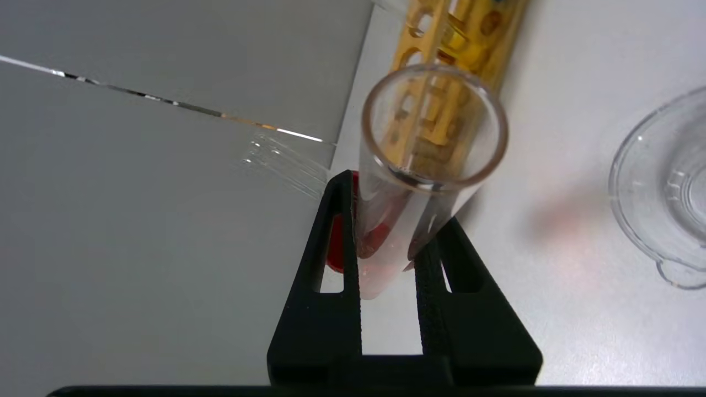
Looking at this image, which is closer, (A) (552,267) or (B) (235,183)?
(A) (552,267)

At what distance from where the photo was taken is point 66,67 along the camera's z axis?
1.028 feet

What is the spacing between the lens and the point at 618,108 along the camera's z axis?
0.728 ft

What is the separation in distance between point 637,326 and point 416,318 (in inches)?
6.66

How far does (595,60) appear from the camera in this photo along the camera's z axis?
0.236m

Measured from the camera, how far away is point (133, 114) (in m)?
0.348

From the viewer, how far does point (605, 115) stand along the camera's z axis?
22.7 centimetres

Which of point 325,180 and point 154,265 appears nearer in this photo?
point 154,265

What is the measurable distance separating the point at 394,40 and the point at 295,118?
0.482 feet

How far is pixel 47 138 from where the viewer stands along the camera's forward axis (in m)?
0.320

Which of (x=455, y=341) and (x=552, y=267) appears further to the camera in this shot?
(x=552, y=267)

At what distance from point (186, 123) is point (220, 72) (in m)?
0.065

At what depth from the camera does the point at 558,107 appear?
251 millimetres

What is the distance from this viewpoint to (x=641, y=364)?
0.199m

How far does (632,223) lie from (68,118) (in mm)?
450

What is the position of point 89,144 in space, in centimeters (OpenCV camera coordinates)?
(-24.9, -4.9, 33.7)

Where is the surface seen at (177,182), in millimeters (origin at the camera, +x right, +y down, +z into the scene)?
(-188, -14, 387)

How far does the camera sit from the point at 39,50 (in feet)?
0.990

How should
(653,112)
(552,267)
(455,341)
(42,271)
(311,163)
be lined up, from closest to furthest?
(455,341) < (653,112) < (552,267) < (42,271) < (311,163)

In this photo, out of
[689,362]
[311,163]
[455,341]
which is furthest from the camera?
[311,163]

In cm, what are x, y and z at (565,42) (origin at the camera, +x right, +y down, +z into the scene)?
(15.5, -11.1, 25.3)

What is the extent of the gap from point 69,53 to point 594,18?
42.0 centimetres

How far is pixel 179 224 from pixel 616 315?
0.402m
